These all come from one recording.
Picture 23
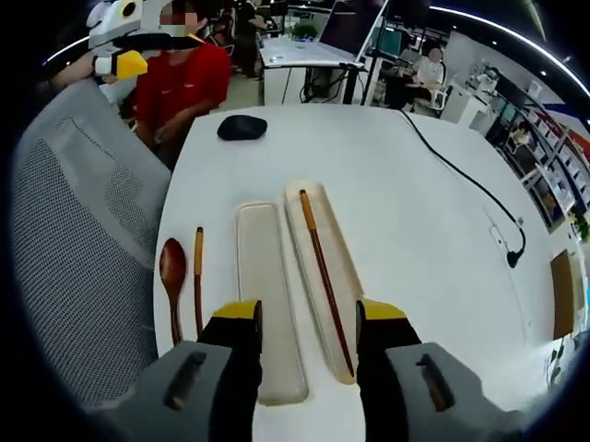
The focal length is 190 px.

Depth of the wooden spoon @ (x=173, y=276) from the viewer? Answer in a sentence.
The camera is 178mm from the wooden spoon @ (x=173, y=276).
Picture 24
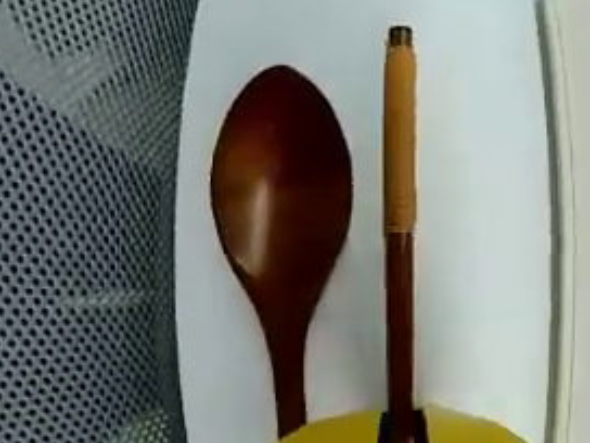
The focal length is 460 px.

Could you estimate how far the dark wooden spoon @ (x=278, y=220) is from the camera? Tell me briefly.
About 123mm.
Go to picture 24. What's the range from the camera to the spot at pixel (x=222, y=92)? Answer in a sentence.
It's 146mm away.
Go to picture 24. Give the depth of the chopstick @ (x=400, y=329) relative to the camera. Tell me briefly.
122mm from the camera.
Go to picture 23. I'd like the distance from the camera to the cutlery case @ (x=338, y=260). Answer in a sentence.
It's 216mm away.
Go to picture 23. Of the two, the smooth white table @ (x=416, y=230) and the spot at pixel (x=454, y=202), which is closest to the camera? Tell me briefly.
Closer: the smooth white table @ (x=416, y=230)
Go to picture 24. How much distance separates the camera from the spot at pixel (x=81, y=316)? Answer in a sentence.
That's 135mm.
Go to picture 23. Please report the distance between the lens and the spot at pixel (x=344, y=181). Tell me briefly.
Estimated at 296mm.
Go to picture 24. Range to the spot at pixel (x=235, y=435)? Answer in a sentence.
The camera is 131mm from the spot at pixel (x=235, y=435).
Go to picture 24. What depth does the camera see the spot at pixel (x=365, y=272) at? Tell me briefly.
130mm, roughly.
